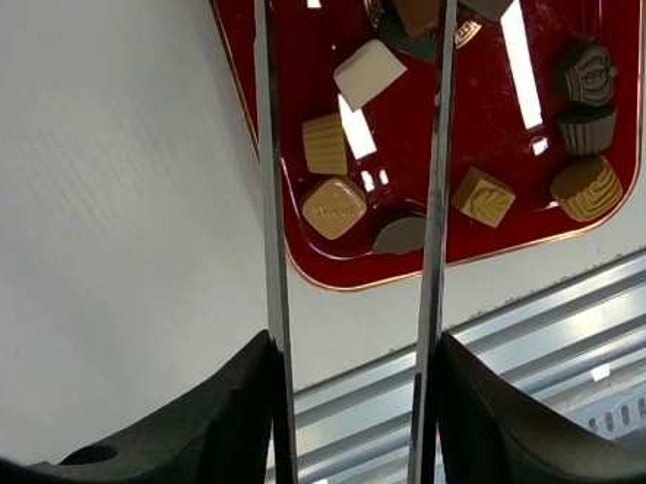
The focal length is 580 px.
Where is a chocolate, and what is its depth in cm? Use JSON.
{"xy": [585, 72], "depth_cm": 24.1}
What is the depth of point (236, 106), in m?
0.242
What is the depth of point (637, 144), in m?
0.256
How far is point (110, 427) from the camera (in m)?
0.308
